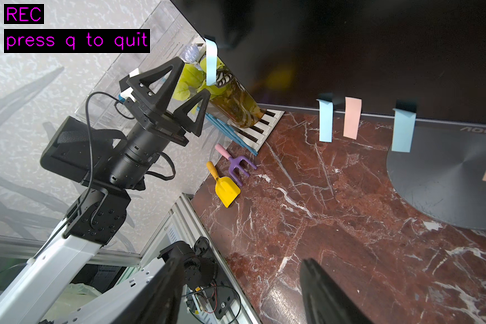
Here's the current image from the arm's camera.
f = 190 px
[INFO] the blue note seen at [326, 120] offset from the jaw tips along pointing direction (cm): 22.7
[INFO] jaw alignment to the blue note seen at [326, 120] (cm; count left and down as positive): [-13.3, -0.6]
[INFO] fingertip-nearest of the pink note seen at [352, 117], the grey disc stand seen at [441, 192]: pink note
